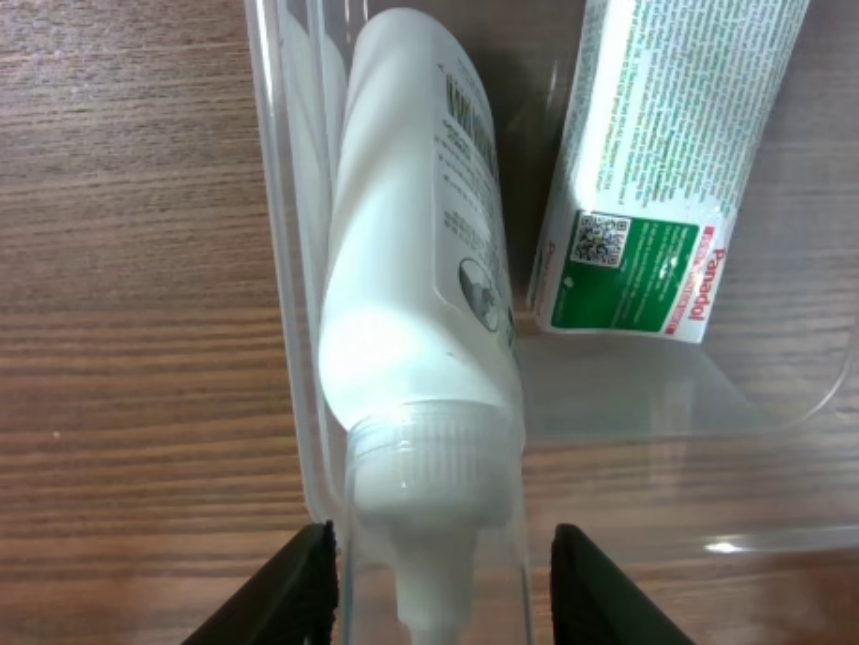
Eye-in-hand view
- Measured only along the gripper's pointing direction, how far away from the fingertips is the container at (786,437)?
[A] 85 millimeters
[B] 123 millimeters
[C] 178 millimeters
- [B] 123 millimeters
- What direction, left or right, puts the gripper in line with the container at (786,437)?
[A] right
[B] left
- [A] right
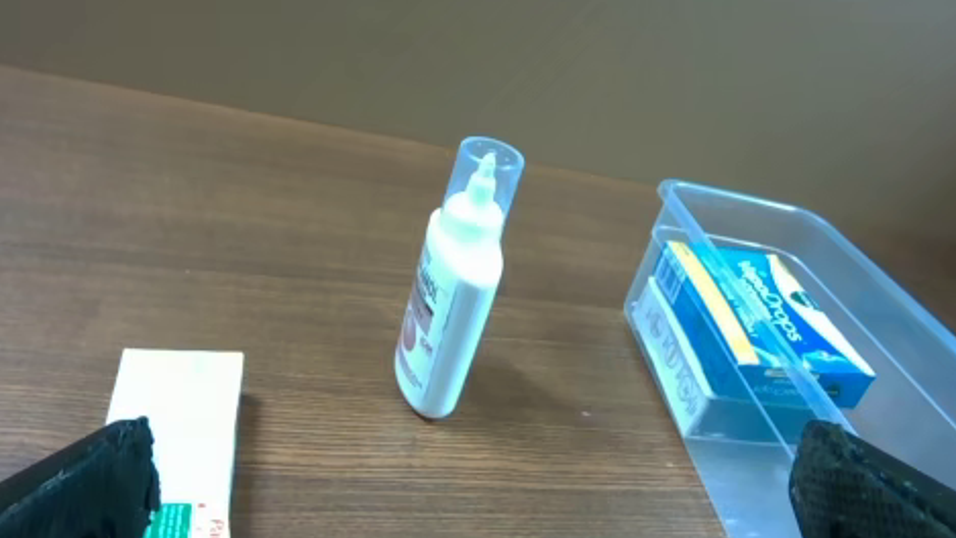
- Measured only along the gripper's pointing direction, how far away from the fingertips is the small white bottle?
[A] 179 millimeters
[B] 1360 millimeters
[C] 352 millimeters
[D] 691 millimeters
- [A] 179 millimeters
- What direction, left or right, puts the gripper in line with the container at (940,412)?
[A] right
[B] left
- [A] right
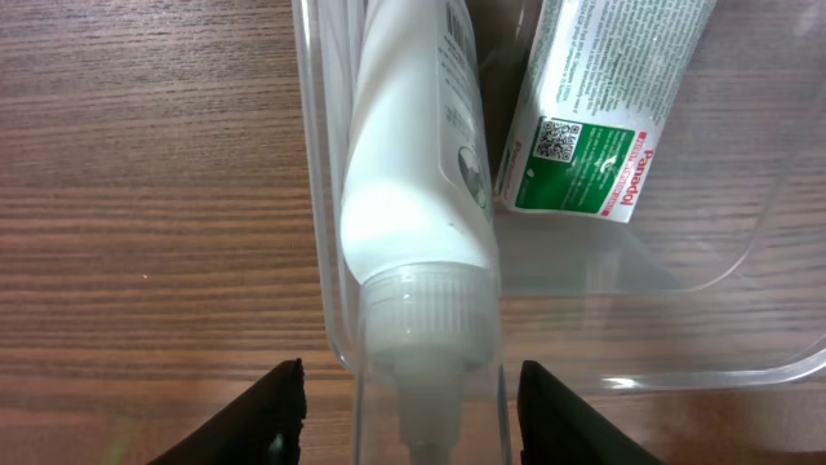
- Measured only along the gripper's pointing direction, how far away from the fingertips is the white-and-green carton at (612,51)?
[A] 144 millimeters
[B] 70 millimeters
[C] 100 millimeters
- [B] 70 millimeters
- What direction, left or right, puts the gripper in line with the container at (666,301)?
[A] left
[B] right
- [B] right
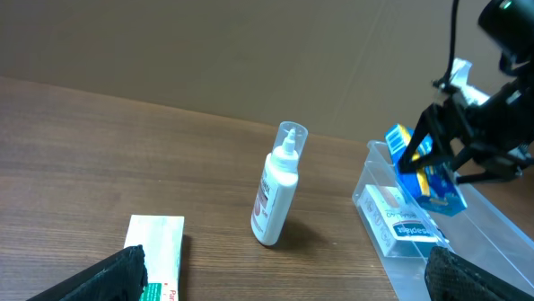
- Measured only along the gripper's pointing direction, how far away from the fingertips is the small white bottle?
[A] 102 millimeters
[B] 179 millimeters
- [B] 179 millimeters
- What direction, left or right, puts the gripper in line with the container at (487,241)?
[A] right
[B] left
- [A] right
